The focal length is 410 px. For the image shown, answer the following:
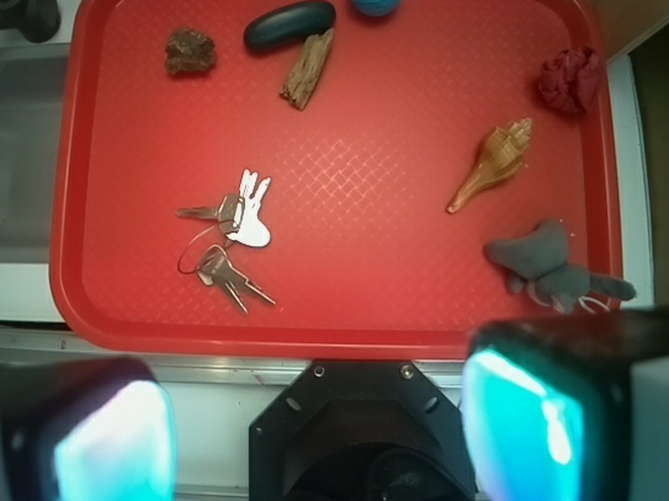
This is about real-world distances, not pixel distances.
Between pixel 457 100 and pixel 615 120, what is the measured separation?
135 mm

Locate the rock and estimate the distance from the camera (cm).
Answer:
(191, 51), 29.4 cm

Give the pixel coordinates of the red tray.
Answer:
(83, 294)

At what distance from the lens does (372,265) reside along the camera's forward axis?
30.7 centimetres

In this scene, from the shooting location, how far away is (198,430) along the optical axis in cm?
30.3

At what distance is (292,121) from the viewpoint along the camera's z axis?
0.309m

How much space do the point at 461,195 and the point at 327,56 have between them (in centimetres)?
15.0

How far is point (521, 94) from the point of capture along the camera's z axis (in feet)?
1.053

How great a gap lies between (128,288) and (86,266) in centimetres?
3.7

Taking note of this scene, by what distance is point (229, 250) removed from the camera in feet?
0.989

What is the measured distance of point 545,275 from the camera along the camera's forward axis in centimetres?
29.8

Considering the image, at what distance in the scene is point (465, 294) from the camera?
1.016 feet

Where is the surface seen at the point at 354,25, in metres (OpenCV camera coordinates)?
(0.016, -0.180, 0.316)

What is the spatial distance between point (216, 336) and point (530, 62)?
32.9 cm

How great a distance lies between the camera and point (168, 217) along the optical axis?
30.1cm

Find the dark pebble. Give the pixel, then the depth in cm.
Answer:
(287, 25), 29.6 cm

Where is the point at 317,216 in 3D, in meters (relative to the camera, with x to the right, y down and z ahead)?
(-0.013, -0.026, 0.307)
